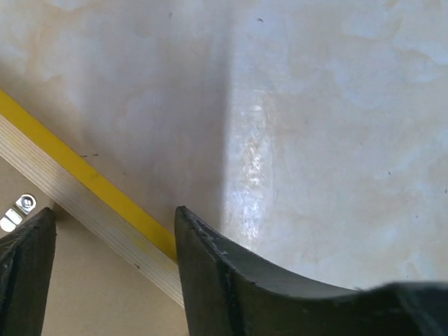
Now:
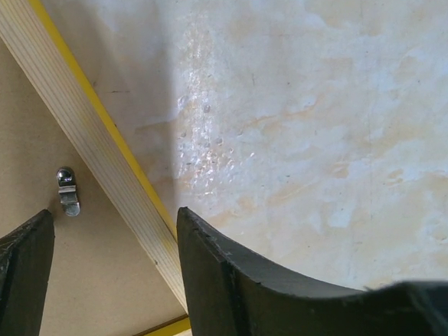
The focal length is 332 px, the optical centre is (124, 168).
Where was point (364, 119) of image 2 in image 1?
out of view
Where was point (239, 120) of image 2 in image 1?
out of view
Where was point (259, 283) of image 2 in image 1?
on the gripper
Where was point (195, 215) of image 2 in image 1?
on the gripper
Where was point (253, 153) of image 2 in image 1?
out of view
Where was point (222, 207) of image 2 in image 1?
out of view
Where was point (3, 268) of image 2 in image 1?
on the gripper
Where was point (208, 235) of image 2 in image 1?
on the gripper
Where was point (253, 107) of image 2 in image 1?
out of view
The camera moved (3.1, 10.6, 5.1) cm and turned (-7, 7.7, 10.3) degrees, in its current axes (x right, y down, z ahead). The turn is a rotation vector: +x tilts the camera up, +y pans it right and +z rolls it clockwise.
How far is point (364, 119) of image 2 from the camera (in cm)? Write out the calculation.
In image 1: out of view, so can't triangulate
Estimated depth ≈ 14.7 cm
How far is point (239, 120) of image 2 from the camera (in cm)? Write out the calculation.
In image 1: out of view, so can't triangulate
Estimated depth ≈ 14.5 cm
